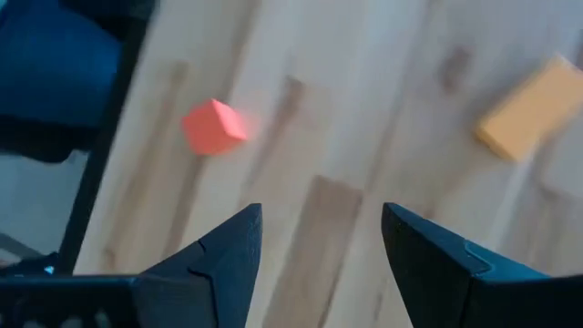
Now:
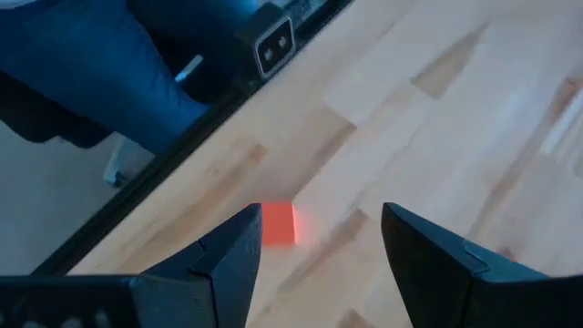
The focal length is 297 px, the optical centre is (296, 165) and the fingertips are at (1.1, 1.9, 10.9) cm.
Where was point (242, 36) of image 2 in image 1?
out of view
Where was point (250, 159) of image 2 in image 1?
[176, 82]
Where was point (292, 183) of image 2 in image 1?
[222, 81]
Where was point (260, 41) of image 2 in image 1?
out of view
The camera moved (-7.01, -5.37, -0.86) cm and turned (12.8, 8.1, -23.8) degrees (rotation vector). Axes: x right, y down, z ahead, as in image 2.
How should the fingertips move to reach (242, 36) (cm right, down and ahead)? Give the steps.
Same point in image 1: out of view, so can't triangulate
Depth ~ 23.3 cm
Right of the camera = (x - centre x) * depth / focal length = (242 - 296) * 23.3 / 297 = -4.2 cm
Down from the camera = (y - centre y) * depth / focal length = (36 - 165) * 23.3 / 297 = -10.1 cm
From the fingertips = (right, down, depth) - fingertips = (-4.2, -10.1, 23.3) - (1.1, 1.9, 10.9) = (-5.3, -12.0, 12.4) cm
Between the fingers? no
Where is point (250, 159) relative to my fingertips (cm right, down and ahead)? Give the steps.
Same point in image 1: (176, 82)
Lens distortion: small
Without the rotation = (176, 82) rotated by (-12.8, -8.1, 23.8) degrees = (165, 96)
Disparity in x = 165 - 250 = -85 px
Pixels from centre = 165 - 296 = -131 px
Depth = (focal length * move right - pixels from centre * move ahead) / disparity = (297 * (-7.01) - (-131) * (-0.86)) / (-85) = (-2081.97 - 112.66) / (-85) = -2194.63 / (-85) = 25.8 cm
Right of the camera = (x - centre x) * depth / focal length = (250 - 296) * 25.8 / 297 = -4.0 cm
Down from the camera = (y - centre y) * depth / focal length = (159 - 165) * 25.8 / 297 = -0.5 cm
From the fingertips = (right, down, depth) - fingertips = (-4.0, -0.5, 25.8) - (1.1, 1.9, 10.9) = (-5.1, -2.4, 14.9) cm
Between the fingers? no
